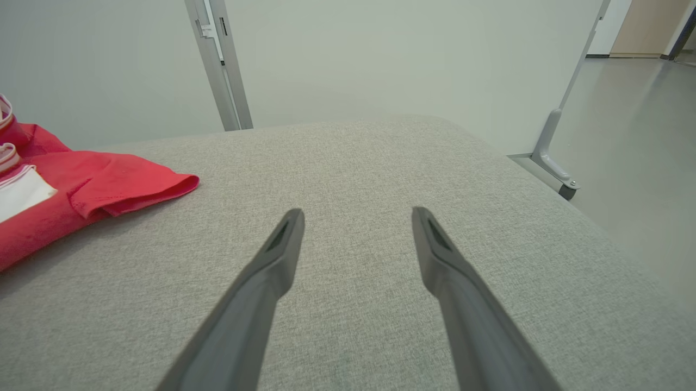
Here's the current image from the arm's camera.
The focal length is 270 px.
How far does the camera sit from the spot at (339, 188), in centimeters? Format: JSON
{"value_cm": 28.8}
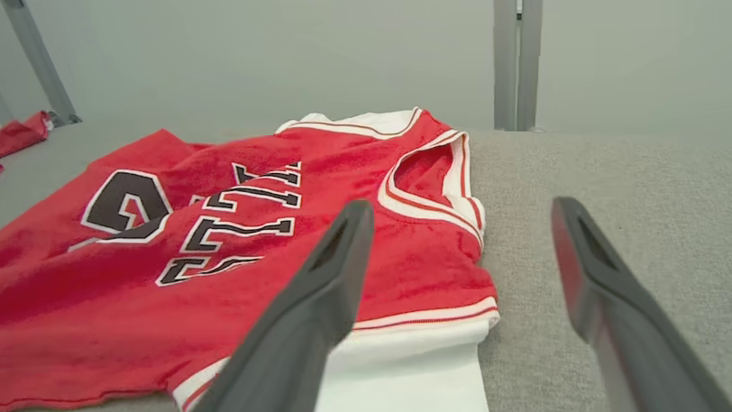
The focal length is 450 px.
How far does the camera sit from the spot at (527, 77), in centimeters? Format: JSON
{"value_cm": 69.6}
